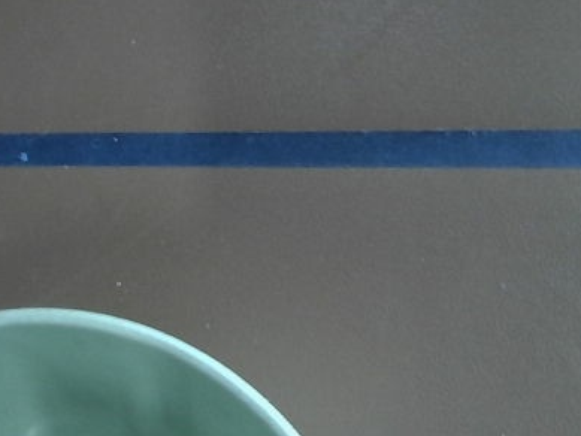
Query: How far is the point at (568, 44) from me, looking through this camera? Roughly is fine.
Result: 190 millimetres.
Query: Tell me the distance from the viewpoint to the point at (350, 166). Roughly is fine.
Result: 189 millimetres.
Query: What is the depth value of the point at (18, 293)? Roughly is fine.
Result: 191 millimetres.
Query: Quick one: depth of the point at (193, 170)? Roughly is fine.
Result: 193 millimetres.
